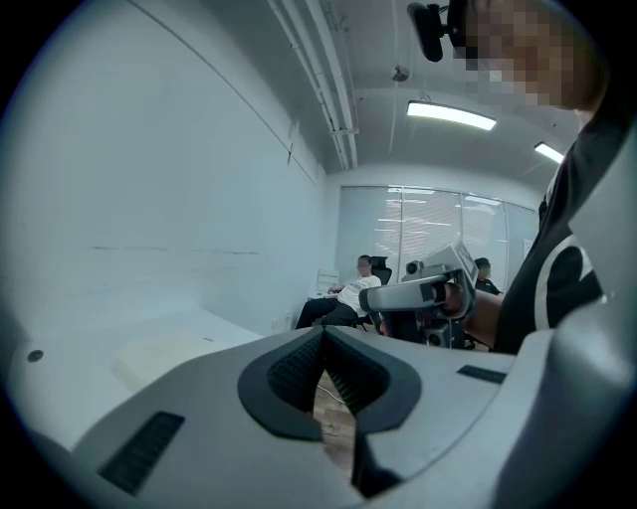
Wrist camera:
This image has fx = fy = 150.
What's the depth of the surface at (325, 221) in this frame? 2.64 metres
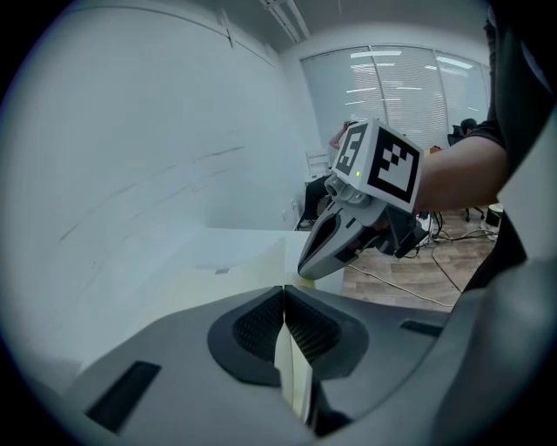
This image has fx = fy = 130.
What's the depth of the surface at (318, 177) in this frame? 2.02 metres
